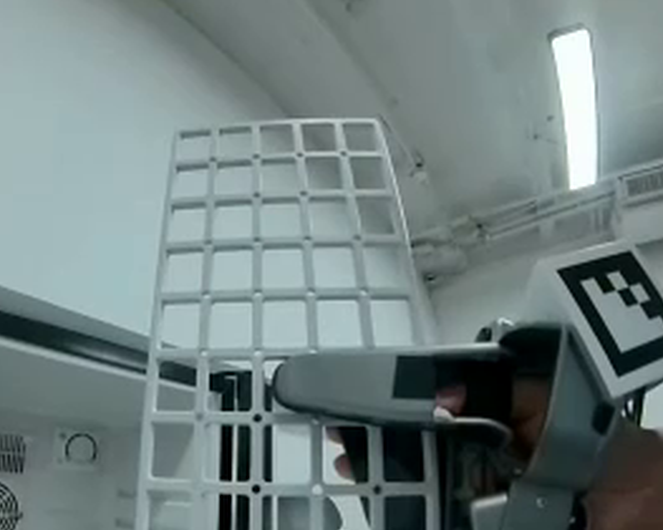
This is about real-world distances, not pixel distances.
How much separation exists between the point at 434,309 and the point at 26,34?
3.879 m

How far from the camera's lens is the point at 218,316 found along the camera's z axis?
1184 mm

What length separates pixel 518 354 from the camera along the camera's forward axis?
160 millimetres

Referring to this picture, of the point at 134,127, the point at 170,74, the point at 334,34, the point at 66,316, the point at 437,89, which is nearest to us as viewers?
the point at 66,316

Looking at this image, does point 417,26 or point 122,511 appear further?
point 417,26

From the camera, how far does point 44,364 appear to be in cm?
23.5

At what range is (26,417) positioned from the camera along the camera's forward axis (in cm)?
33.3

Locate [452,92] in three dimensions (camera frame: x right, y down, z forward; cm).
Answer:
(81.4, -113.3, 257.2)

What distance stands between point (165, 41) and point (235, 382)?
169.9cm

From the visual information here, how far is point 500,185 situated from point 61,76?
10.609 ft

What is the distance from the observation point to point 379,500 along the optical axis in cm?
15.1

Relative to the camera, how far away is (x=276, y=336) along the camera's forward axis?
142.7 centimetres

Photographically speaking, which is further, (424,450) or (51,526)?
(51,526)

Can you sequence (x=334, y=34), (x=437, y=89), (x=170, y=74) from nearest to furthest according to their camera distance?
(x=170, y=74) < (x=334, y=34) < (x=437, y=89)

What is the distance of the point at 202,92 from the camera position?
5.309 ft

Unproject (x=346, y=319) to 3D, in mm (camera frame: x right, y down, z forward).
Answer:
(85, 282, 2040)

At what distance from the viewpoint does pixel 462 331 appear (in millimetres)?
3803

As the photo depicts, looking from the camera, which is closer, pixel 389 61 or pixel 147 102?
pixel 147 102

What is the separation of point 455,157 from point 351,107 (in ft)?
3.435

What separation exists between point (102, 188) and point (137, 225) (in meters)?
0.151

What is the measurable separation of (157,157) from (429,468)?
4.299 ft

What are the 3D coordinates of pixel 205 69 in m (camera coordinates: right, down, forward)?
(-0.537, -0.948, 1.710)

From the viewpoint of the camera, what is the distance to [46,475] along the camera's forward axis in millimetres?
326
